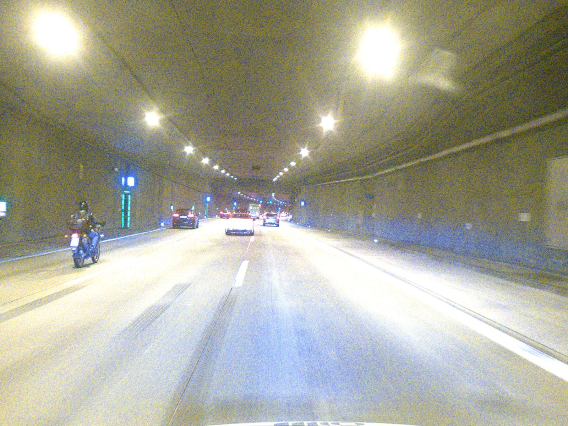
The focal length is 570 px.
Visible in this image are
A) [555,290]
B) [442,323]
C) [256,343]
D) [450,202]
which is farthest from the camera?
[450,202]

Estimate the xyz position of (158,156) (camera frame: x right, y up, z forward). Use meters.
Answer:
(-9.59, 4.12, 43.88)

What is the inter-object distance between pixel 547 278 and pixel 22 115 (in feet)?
61.4

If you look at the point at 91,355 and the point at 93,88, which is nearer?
the point at 91,355

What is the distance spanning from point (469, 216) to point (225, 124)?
10.5 metres

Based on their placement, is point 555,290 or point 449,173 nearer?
point 555,290

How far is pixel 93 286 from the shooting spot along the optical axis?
38.9ft

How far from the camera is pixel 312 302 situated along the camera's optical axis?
397 inches

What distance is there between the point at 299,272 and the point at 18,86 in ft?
38.8

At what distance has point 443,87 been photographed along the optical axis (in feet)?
60.6

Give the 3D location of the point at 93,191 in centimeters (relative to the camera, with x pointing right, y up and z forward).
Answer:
(-1036, 110, 3136)

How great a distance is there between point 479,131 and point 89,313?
14049 millimetres

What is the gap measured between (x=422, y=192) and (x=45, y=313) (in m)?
19.1

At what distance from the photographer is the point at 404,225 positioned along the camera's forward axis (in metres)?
28.0

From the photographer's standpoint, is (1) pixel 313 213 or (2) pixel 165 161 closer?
(2) pixel 165 161

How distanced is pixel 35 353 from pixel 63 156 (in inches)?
855

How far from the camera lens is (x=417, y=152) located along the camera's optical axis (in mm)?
24074

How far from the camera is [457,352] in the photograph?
6.46 meters

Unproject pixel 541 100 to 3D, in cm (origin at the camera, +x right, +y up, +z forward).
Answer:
(652, 271, 1442)

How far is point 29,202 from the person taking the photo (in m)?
22.6

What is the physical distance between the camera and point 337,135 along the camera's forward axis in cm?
2606

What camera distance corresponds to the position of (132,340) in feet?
23.1

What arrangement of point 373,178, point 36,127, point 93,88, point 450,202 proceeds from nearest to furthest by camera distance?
point 93,88
point 450,202
point 36,127
point 373,178
